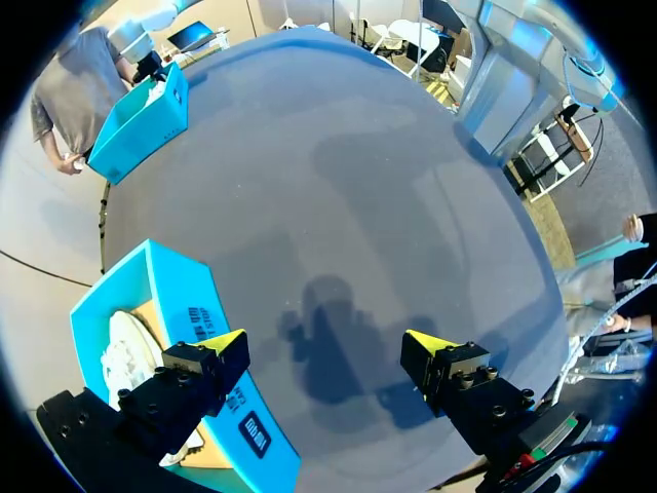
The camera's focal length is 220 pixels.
The point at (407, 135) has a depth from the camera of 38.5 centimetres.
Measured in 3D, the distance from the box wall at (180, 309) to the point at (468, 248) is 43.1 centimetres.
Seen from the camera, the box wall at (180, 309) lies at a depth of 19.7 centimetres.
The depth at the point at (490, 244) is 31.6 centimetres.
The camera sees the point at (468, 248) at a depth of 31.6 centimetres.
The 3D distance between the point at (407, 135) and the point at (490, 244) comes to 27.5 centimetres.
